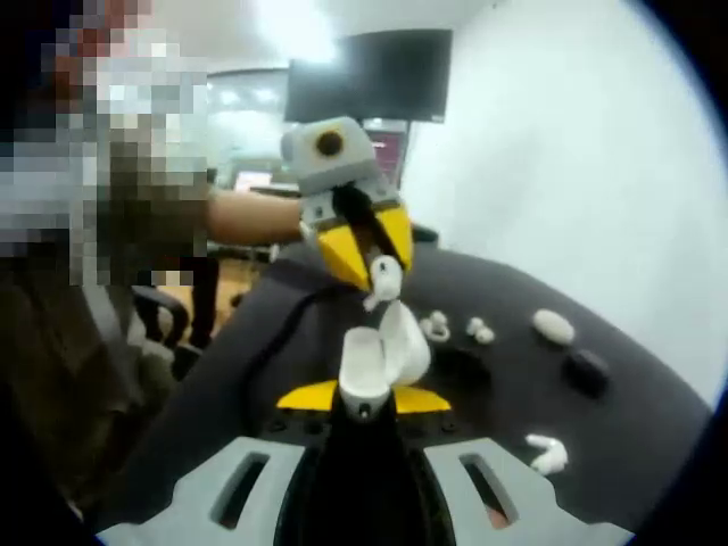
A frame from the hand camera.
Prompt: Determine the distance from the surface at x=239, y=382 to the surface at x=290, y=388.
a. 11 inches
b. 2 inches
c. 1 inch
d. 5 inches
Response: c.

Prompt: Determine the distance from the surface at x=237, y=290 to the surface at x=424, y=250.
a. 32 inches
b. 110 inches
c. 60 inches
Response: c.

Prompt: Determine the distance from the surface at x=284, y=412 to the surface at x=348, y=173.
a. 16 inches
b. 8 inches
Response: b.

